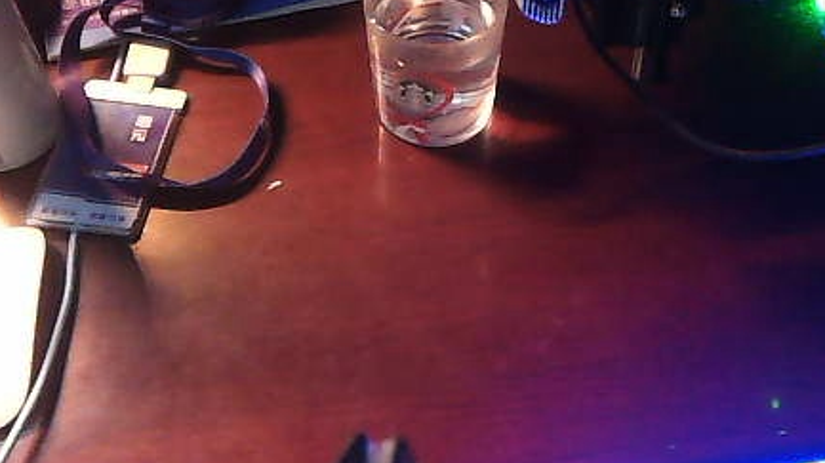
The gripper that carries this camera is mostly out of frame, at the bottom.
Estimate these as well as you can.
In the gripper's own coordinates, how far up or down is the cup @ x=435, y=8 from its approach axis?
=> Down by 11.1 centimetres.
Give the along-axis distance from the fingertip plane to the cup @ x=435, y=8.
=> 39.2 centimetres.
